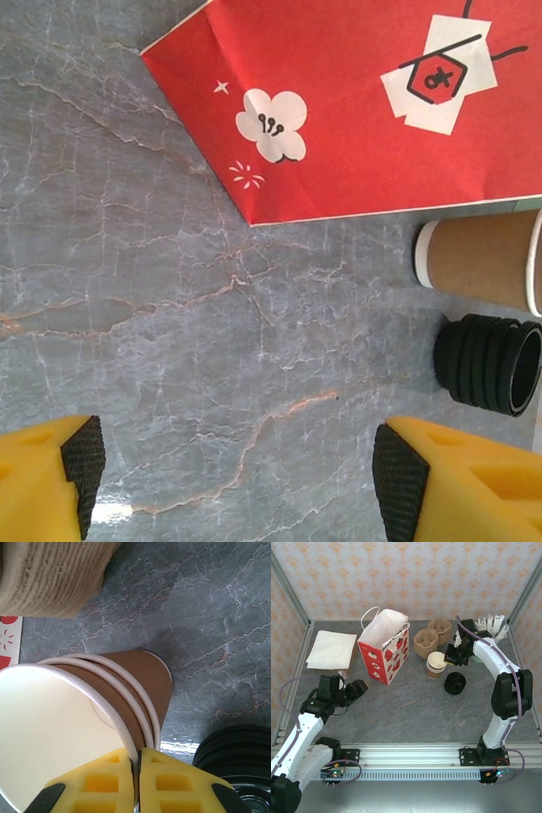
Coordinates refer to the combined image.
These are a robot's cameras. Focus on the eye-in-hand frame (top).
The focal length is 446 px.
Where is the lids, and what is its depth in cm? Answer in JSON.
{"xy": [490, 363], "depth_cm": 38.8}
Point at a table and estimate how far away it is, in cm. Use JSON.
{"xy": [103, 283], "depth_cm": 20.9}
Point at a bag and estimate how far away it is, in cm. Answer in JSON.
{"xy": [385, 102], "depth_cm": 16.0}
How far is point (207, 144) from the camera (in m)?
0.232
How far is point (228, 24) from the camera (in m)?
0.172
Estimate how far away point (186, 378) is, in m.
0.243
